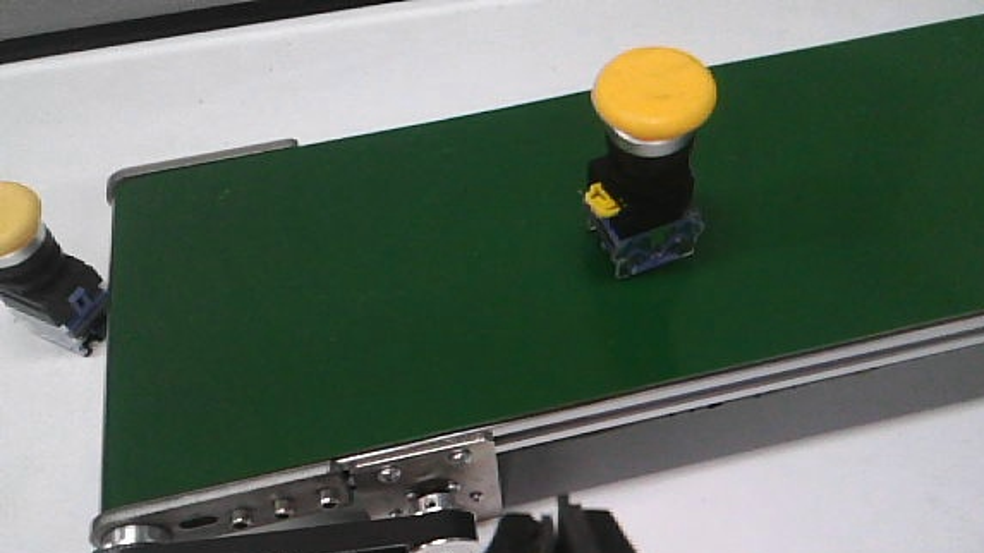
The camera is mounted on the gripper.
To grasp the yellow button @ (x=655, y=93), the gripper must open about 38 mm.
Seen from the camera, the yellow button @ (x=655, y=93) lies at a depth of 262 mm.
